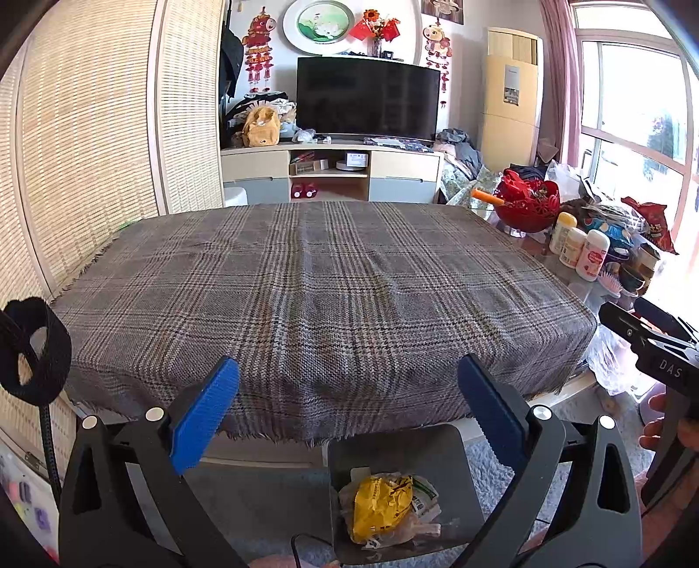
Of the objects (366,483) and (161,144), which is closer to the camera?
(366,483)

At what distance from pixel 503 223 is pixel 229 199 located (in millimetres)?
1235

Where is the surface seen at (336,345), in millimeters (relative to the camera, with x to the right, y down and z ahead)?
(-14, 64, 268)

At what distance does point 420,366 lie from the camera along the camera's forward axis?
0.25m

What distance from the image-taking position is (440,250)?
469 mm

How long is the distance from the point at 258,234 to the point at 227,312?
23.2 centimetres

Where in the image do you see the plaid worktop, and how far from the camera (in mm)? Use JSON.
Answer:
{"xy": [306, 284], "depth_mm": 359}

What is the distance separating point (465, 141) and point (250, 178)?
1.60 metres

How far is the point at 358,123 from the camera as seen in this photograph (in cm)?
171.8

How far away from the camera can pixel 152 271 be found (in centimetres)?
37.1

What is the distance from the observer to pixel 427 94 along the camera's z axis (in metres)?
1.63

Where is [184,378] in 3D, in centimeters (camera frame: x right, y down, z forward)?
(-16.8, 9.7, 22.3)

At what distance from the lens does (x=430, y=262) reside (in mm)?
425

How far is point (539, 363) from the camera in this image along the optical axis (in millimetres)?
301

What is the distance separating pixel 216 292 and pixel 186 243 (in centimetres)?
21.1

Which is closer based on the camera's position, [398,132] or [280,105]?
[280,105]

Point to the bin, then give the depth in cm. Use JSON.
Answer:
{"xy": [463, 463], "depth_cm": 28.6}

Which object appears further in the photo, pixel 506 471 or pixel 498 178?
pixel 498 178

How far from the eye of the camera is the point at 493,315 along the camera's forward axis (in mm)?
315
